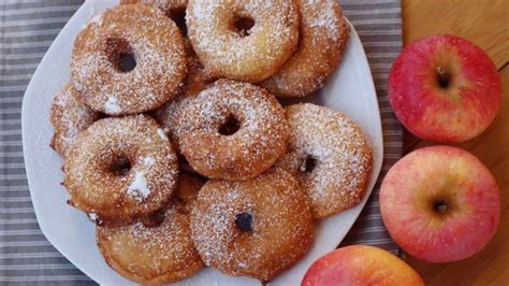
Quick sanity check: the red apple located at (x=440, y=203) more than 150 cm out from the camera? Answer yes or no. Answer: no
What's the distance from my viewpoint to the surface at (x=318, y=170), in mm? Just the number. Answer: 815
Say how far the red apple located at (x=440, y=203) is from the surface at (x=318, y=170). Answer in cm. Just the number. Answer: 8.1
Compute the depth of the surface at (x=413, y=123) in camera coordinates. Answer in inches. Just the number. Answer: 32.0
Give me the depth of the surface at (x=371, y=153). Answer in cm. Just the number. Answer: 81.4
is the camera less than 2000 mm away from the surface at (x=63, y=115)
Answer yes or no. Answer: yes
